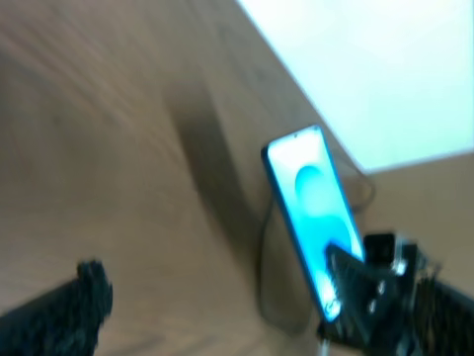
Where's the phone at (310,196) relative to the claw, left or right? Answer in JSON.
Answer:
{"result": "right"}
What is the forward (approach-axis) distance from the jaw tips to the phone, in metres? A rough figure will do. Answer in JSON.
Answer:
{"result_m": 0.16}
